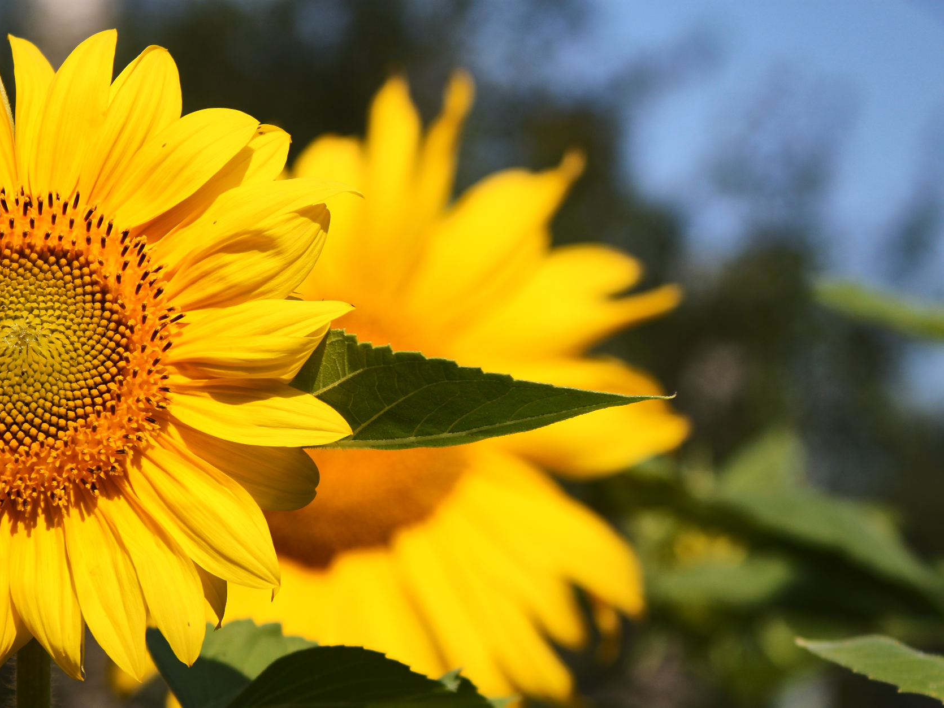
| the sunflower near (493, 495) overall length | 18.5 centimetres |
| the yellow petal near (567, 307) longest dimension | 7.2 centimetres |
